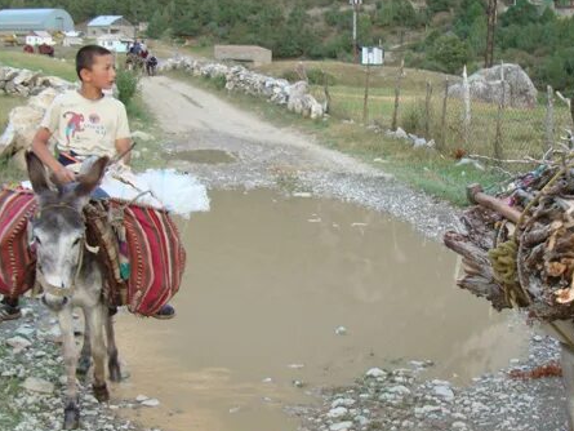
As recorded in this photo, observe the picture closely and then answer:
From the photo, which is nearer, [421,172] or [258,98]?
[421,172]

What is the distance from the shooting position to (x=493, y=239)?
457 cm

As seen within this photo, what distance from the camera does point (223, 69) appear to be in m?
29.6

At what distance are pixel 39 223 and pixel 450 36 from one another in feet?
164

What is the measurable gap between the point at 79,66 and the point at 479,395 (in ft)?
11.5

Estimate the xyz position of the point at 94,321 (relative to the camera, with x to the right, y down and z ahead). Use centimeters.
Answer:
(-123, 69, 513)

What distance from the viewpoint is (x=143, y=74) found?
34200 mm

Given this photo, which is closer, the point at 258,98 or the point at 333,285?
the point at 333,285

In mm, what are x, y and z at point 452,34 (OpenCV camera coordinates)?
(12145, -13325, 56699)

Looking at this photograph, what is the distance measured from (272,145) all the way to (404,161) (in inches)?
143

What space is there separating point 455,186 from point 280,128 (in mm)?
8255

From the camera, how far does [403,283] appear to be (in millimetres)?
8166

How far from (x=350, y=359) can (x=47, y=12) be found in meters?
62.2

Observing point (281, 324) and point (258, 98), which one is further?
point (258, 98)

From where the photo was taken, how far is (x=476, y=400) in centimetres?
532

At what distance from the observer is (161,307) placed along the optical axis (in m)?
5.40

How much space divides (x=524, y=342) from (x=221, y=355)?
8.26ft

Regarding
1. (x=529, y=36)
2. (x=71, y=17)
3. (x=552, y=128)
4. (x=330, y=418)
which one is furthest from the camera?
(x=71, y=17)

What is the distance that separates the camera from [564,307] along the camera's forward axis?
343 centimetres

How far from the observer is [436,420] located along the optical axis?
5.03 m

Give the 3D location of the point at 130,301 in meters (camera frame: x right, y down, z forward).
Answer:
(-1.00, 0.56, 5.14)

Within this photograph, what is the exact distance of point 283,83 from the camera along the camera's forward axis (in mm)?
24313

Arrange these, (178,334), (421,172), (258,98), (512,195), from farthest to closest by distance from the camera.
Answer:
1. (258,98)
2. (421,172)
3. (178,334)
4. (512,195)
